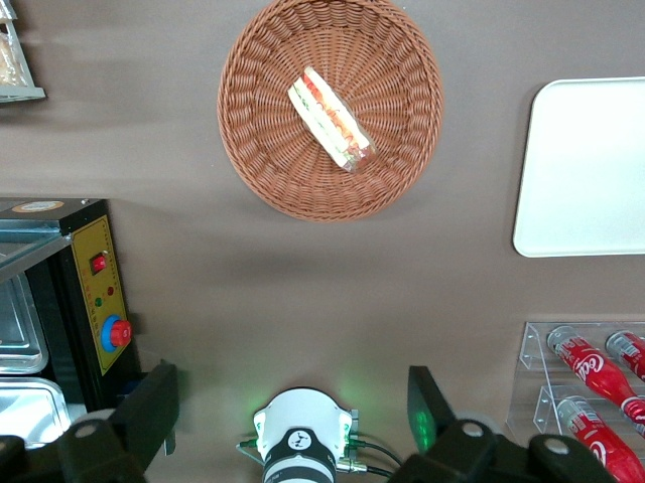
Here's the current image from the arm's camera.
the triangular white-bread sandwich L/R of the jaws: right
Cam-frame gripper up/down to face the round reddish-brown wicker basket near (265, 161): up
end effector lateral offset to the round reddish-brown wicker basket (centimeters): 7.2 left
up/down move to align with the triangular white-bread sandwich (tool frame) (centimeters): 15.3 up
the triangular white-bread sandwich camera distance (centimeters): 47.1
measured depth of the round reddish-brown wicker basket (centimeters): 56.6
